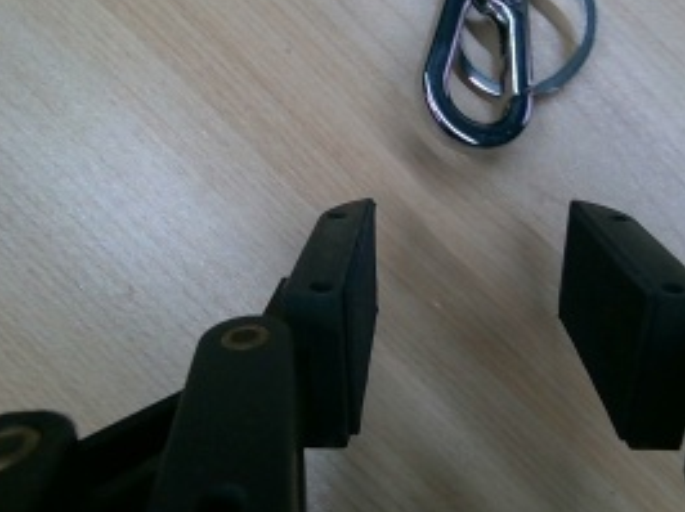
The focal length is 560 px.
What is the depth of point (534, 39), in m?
0.12
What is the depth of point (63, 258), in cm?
11.6
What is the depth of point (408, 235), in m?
0.12
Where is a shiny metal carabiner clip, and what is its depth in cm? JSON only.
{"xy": [503, 1], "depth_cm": 11.1}
